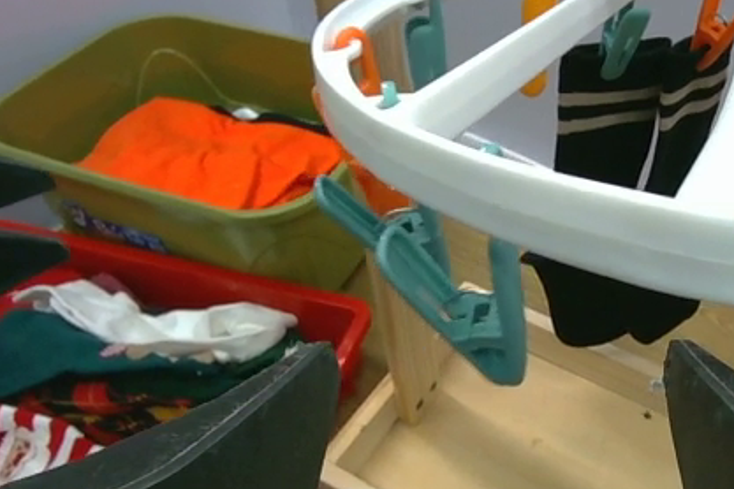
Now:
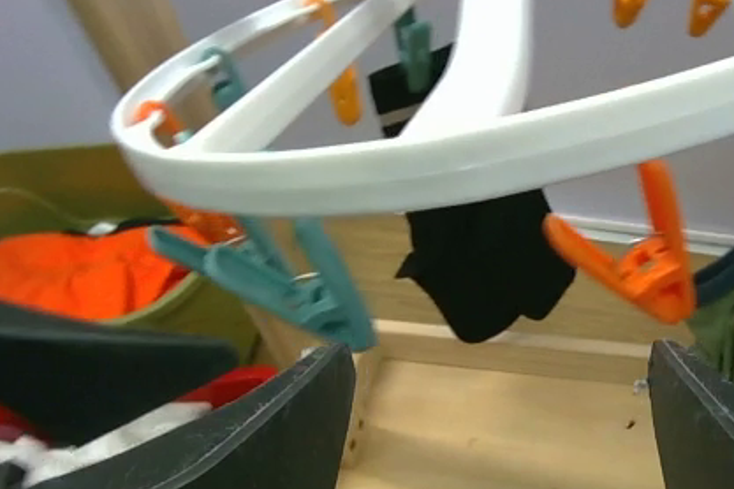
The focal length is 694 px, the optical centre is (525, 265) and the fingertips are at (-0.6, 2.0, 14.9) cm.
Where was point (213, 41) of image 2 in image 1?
out of view
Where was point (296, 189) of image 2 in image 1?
[514, 210]
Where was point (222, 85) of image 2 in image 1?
[421, 22]
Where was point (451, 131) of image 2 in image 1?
out of view
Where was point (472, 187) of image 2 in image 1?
out of view
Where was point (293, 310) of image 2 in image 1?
[449, 321]
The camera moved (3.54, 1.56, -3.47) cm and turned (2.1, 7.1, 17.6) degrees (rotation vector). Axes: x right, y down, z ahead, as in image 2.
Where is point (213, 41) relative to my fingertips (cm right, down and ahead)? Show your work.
Same point in image 1: out of view, so can't triangulate
Estimated depth ~ 33.0 cm
Right of the camera ~ -15.0 cm
Down from the camera ~ -10.8 cm
From the fingertips = (right, down, depth) - fingertips = (-15.0, -10.8, 33.0) - (-0.6, 2.0, 14.9) = (-14.4, -12.8, 18.1) cm
Between the fingers? no
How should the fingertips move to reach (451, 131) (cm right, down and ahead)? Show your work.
Same point in image 1: out of view, so can't triangulate
Estimated depth ~ 14.1 cm
Right of the camera = (x - centre x) * depth / focal length = (451 - 525) * 14.1 / 694 = -1.5 cm
Down from the camera = (y - centre y) * depth / focal length = (131 - 265) * 14.1 / 694 = -2.7 cm
From the fingertips = (right, down, depth) - fingertips = (-1.5, -2.7, 14.1) - (-0.6, 2.0, 14.9) = (-0.9, -4.7, -0.8) cm
Between the fingers? no
